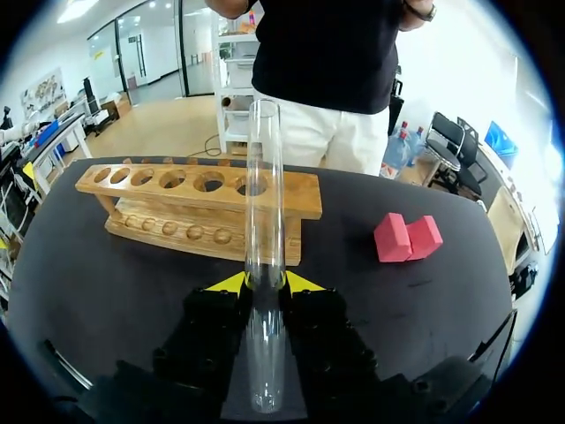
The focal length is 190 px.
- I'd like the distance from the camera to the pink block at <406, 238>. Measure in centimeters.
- approximately 15.4 centimeters
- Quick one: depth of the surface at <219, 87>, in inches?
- approximately 44.0 inches
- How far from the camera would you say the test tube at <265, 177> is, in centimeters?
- approximately 10.1 centimeters
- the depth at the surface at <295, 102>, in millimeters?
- approximately 386 millimeters
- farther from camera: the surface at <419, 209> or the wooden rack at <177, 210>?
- the surface at <419, 209>
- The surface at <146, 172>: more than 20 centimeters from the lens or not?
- no
